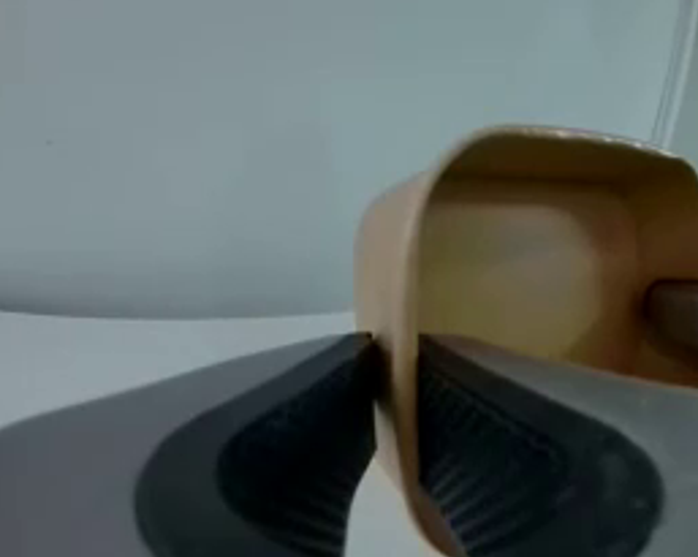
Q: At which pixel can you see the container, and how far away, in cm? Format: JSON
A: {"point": [555, 248], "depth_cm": 16.0}
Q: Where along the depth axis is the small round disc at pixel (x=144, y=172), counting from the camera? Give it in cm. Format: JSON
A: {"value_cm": null}
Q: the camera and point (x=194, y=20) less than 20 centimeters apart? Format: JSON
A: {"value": false}
